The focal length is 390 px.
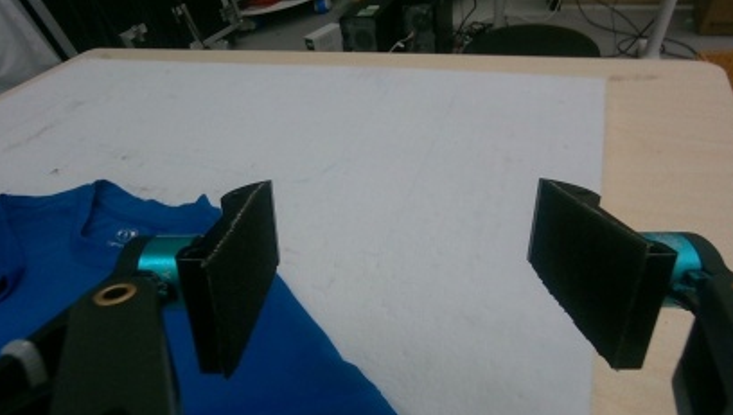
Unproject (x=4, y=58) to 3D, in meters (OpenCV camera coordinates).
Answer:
(-1.407, -0.580, 1.503)

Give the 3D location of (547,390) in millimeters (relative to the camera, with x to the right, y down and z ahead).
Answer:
(82, 84, 178)

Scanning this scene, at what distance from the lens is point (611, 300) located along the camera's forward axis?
0.077 metres

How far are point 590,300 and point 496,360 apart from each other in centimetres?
12.1

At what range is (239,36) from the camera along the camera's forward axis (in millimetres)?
2534

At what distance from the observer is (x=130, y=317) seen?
0.060 m

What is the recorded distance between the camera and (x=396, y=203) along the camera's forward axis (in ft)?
0.920

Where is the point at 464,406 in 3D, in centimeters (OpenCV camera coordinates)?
(4.5, 9.1, 17.8)

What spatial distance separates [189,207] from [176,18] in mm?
1999

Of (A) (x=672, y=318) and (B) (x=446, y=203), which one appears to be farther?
(B) (x=446, y=203)

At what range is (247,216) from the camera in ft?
0.293

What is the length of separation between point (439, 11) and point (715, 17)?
1134 mm

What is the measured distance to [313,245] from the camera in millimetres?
265

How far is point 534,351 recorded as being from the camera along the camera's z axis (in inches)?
7.52

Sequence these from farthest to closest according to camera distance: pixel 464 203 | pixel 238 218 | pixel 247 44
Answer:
pixel 247 44 > pixel 464 203 > pixel 238 218

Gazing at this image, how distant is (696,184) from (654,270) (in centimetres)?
25.2

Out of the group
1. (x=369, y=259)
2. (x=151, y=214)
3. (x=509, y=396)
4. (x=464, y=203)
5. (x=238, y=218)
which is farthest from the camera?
(x=151, y=214)

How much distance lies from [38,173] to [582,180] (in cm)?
50.8

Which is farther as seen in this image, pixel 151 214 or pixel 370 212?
pixel 151 214

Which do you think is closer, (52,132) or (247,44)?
(52,132)

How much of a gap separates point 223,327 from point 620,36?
2195 mm

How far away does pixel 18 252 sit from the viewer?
0.306 meters

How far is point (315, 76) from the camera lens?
457 millimetres
